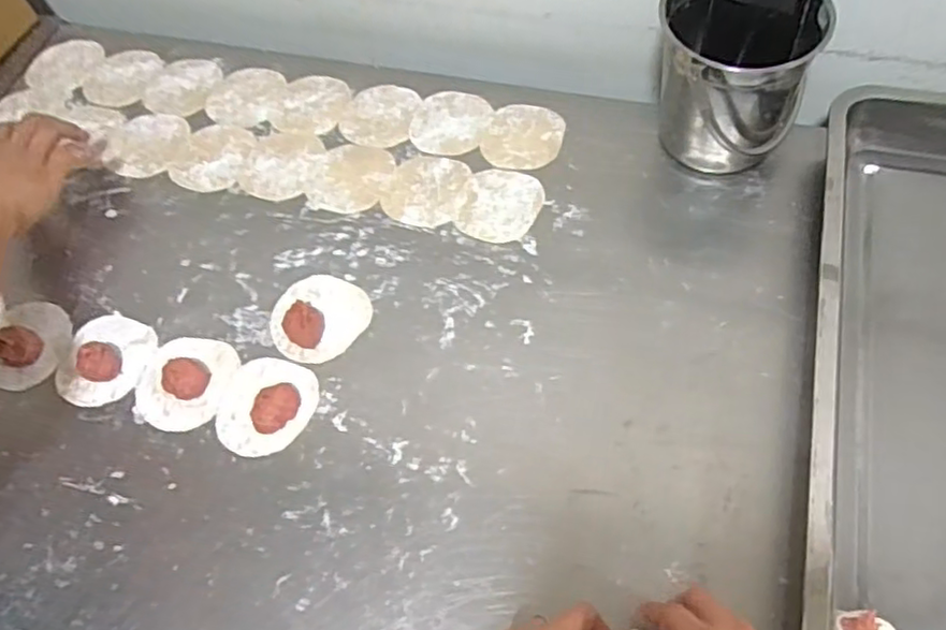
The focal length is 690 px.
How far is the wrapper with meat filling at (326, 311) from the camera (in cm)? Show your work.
Opposite edges: (270, 318), (372, 318)
Physical size ≈ 8.8 cm
Size in pixels = 372 − 270 = 102 px
Distance from the camera = focal length × physical size / size in pixels = 690 × 8.8 / 102 = 59.5 cm
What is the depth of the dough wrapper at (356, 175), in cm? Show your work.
Opposite edges: (311, 179), (389, 179)
Physical size ≈ 7.5 cm
Size in pixels = 389 − 311 = 78 px
Distance from the camera = focal length × physical size / size in pixels = 690 × 7.5 / 78 = 66.3 cm
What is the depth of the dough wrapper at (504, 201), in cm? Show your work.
Opposite edges: (458, 207), (543, 207)
Physical size ≈ 7.8 cm
Size in pixels = 543 − 458 = 85 px
Distance from the camera = focal length × physical size / size in pixels = 690 × 7.8 / 85 = 63.3 cm
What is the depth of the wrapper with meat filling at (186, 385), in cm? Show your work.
Opposite edges: (208, 339), (160, 431)
Physical size ≈ 8.6 cm
Size in pixels = √((208 − 160)² + (431 − 339)²) = 104 px
Distance from the camera = focal length × physical size / size in pixels = 690 × 8.6 / 104 = 57.1 cm
